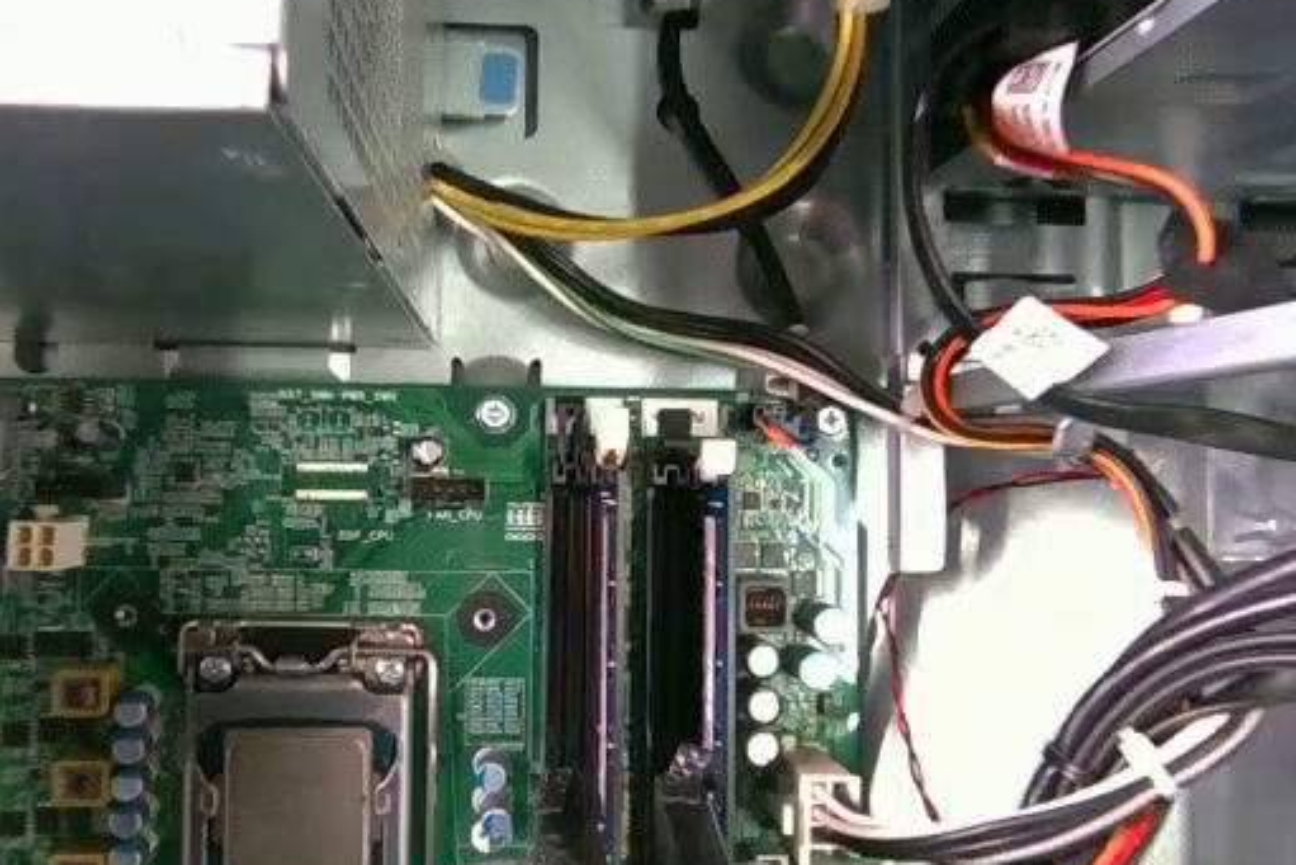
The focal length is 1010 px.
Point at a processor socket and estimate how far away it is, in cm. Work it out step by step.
Position in the image: (303, 802)
Opposite edges: (183, 784), (429, 779)
Span in the image = sqrt((429 - 183)^2 + (784 - 779)^2) = 246 px
Actual span: about 5.0 cm
Distance from the camera = focal length * actual span / span in the image = 1010 * 5.0 / 246 = 20.5 cm
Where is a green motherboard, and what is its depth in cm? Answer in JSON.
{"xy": [341, 498], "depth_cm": 21.4}
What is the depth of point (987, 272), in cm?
22.8
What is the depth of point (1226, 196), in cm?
22.7
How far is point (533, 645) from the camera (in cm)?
21.4
